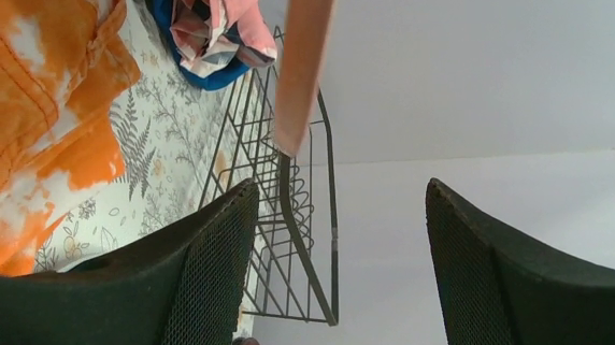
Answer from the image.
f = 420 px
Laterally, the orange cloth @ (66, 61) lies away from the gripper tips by 13.4 centimetres left.
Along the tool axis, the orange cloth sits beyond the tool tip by 7.4 centimetres.
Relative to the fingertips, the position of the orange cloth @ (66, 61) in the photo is higher.
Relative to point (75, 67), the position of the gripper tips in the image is lower.
